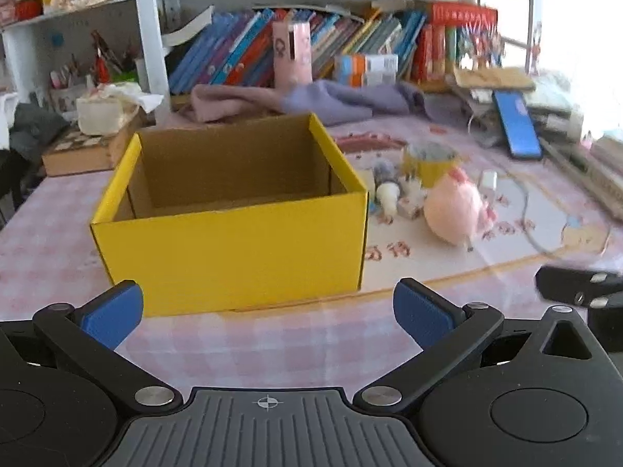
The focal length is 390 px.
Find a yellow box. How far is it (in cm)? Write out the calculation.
Pixel: (235, 241)
Opposite edges: (92, 232), (366, 201)
Apparent size = √((366 − 92)² + (232 − 201)²) = 276 px
True size ≈ 23.2 cm
Distance = focal length × true size / apparent size = 390 × 23.2 / 276 = 32.8 cm
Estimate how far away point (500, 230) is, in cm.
43.3
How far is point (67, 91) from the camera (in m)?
0.911
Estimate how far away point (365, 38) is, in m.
0.849
